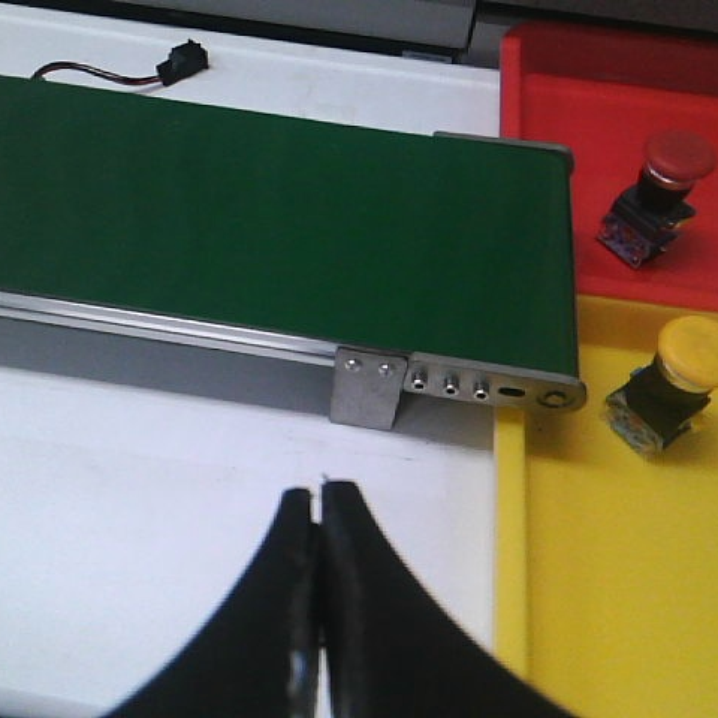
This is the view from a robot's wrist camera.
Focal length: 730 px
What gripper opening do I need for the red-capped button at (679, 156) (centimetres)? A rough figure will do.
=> 4
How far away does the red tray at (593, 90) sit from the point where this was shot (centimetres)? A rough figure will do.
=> 55
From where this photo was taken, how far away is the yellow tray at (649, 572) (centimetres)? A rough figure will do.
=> 35
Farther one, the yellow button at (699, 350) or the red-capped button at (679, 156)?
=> red-capped button
